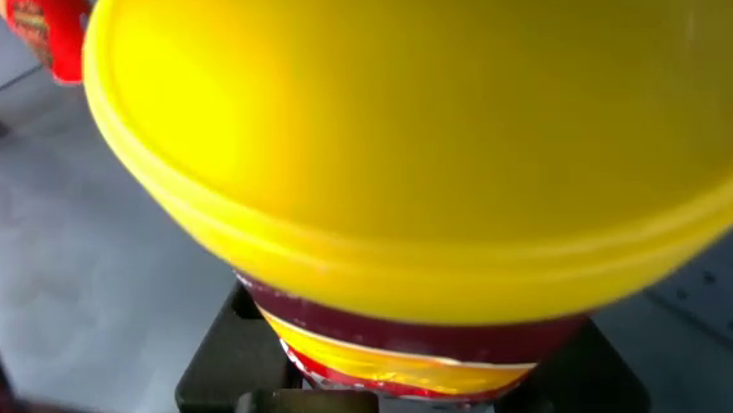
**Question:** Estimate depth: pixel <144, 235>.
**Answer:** 26.8 centimetres

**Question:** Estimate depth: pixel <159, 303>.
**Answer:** 24.1 centimetres

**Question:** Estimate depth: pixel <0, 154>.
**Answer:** 31.7 centimetres

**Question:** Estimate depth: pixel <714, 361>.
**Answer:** 20.4 centimetres

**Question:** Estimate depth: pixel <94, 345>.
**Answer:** 22.9 centimetres

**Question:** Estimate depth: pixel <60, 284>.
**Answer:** 25.2 centimetres

